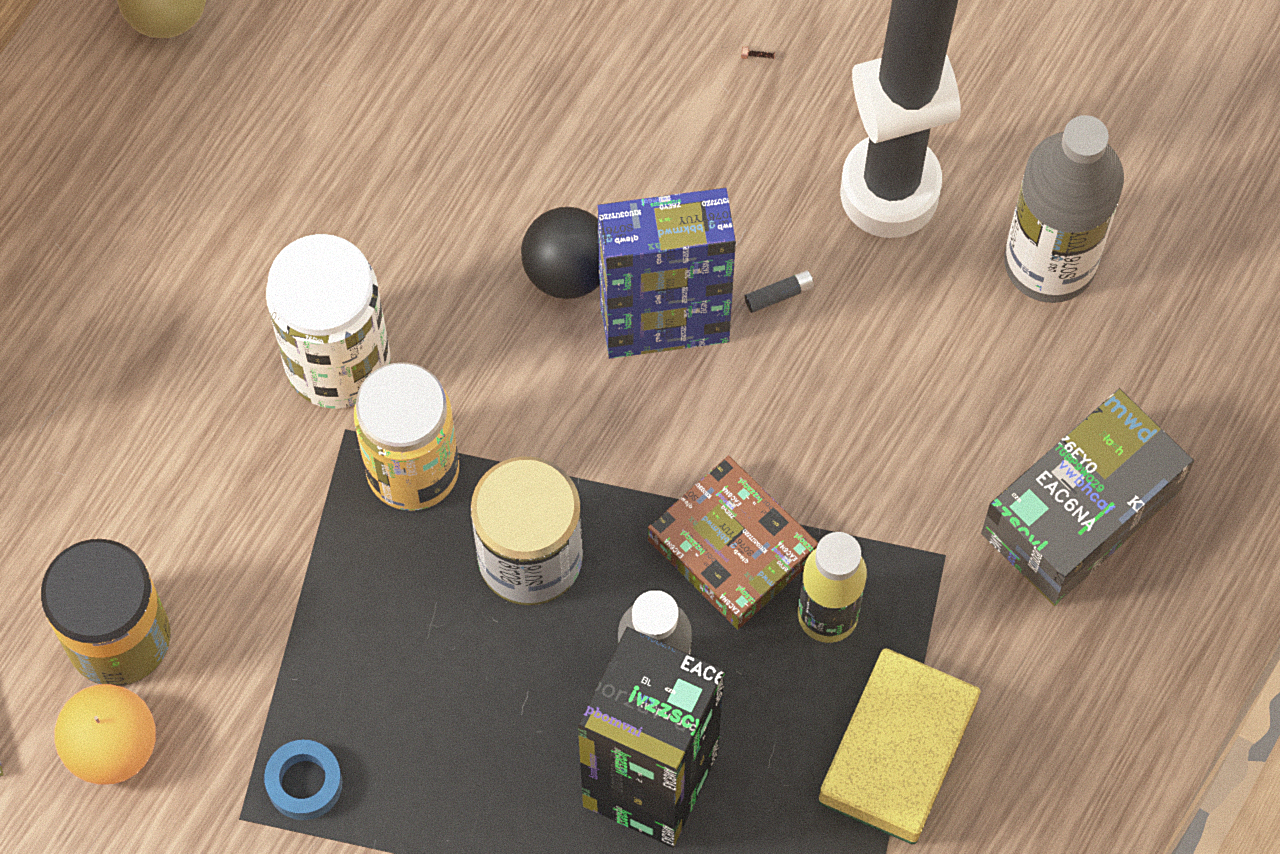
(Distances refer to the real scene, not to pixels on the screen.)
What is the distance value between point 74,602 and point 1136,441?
738 mm

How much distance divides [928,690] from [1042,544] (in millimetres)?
128

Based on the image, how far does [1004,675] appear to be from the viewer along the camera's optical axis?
7.714ft

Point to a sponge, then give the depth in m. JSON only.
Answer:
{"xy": [899, 746], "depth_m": 2.297}

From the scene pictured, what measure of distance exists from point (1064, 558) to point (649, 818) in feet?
1.109

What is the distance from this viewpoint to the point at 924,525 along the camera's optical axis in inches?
94.12

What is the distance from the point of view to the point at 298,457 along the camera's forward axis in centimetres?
240.9

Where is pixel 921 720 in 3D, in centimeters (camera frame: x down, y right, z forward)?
(20.1, 19.3, 230.3)

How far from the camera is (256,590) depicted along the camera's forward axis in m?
2.373

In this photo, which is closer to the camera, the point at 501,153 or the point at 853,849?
the point at 853,849

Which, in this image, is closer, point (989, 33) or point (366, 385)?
point (366, 385)

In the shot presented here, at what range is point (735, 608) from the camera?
233.6cm

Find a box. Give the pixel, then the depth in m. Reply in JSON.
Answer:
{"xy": [650, 736], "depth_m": 2.120}

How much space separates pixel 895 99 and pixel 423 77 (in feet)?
1.334

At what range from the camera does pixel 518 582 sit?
2.317 m

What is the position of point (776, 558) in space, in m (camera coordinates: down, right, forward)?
(0.092, 0.095, 2.349)

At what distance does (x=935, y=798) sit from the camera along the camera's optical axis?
2303mm

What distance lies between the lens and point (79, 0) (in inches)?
99.99
